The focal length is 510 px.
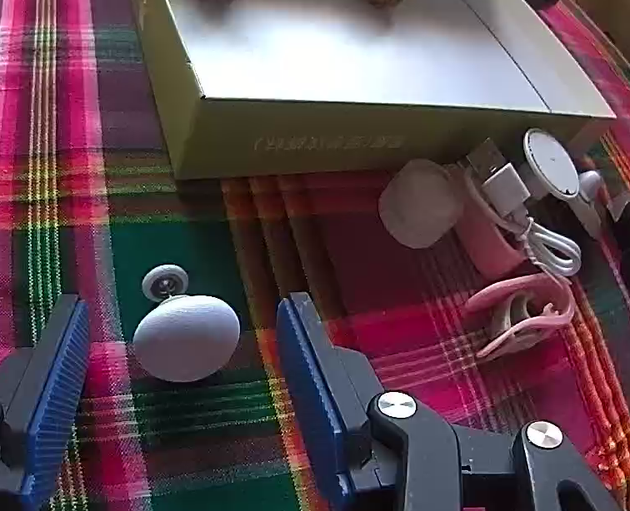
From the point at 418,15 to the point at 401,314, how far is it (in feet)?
0.65

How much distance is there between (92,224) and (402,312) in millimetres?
101

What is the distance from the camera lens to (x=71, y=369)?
9.5 cm

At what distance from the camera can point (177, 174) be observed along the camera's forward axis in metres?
0.15

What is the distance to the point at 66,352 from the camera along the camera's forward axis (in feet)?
0.30

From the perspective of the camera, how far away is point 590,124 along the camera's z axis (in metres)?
0.23

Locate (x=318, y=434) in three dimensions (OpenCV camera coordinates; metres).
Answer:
(0.002, 0.032, 0.089)

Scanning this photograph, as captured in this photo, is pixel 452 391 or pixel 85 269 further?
pixel 452 391

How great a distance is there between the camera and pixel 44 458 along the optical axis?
7.1 centimetres

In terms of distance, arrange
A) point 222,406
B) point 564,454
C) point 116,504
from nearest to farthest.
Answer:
point 564,454, point 116,504, point 222,406

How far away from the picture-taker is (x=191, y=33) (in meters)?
0.19

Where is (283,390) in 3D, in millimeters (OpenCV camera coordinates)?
(-7, 37, 138)

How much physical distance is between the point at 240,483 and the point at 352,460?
0.05 meters

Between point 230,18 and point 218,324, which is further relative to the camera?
point 230,18

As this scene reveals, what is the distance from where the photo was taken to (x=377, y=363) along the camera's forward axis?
15.4 cm

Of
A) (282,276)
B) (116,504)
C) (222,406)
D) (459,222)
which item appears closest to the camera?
(116,504)

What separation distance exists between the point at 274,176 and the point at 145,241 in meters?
0.05

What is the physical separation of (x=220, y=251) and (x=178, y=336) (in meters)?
0.04

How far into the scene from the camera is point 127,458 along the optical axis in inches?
4.43

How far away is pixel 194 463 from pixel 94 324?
45 millimetres

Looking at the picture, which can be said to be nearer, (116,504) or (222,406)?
(116,504)

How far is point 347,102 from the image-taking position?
150 millimetres

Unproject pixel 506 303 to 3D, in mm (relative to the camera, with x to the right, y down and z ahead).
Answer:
(68, 18, 174)
